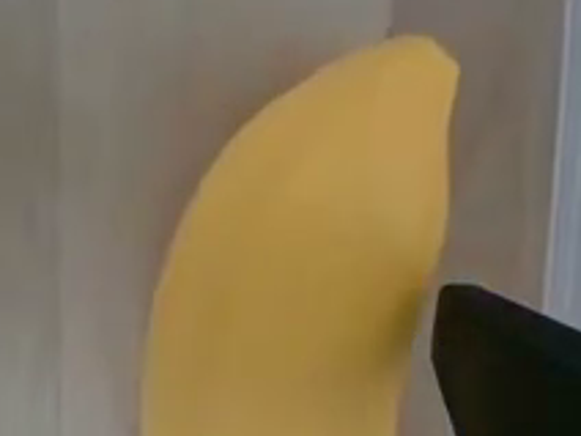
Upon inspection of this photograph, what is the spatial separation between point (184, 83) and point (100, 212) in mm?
22

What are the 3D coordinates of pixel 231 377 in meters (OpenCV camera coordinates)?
(-0.008, 0.019, 0.108)

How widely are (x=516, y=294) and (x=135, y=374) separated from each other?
0.195 ft

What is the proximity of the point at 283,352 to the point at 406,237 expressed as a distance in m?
0.020

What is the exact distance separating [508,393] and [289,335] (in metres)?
0.025

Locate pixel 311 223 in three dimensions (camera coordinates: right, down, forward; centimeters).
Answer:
(0.2, 0.1, 10.6)

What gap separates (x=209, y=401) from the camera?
109 mm

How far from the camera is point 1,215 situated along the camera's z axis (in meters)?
0.123

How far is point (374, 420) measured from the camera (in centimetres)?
11.7

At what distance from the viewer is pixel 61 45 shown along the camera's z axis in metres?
0.118

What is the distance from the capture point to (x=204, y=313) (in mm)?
108

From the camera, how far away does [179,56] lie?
0.402ft

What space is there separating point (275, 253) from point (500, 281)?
0.164 feet

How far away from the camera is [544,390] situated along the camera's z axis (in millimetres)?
92

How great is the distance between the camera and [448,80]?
113 mm

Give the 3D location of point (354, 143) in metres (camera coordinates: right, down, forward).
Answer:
(0.007, -0.009, 0.107)

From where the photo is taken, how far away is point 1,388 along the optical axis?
13.1 cm

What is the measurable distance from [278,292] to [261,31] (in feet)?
0.127
